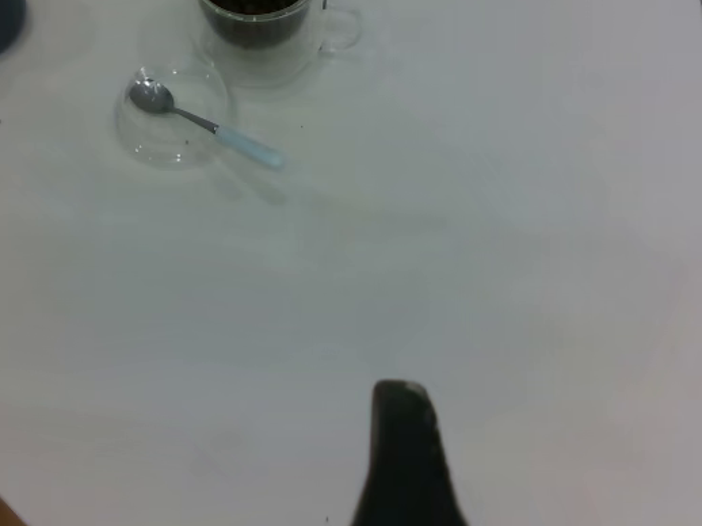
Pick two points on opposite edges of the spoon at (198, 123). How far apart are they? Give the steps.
True size ≈ 12.3 cm
Endpoints: (131, 84), (275, 168)
Apparent size = √((275 − 131)² + (168 − 84)²) = 167 px
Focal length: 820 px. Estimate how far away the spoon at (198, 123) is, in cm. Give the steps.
Depth = focal length × true size / apparent size = 820 × 12.3 / 167 = 60.4 cm
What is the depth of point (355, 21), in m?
0.638
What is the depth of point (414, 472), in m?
0.097
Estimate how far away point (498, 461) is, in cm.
46.0
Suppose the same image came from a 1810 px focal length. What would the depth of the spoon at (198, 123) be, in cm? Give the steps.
Depth = focal length × true size / apparent size = 1810 × 12.3 / 167 = 133.3 cm
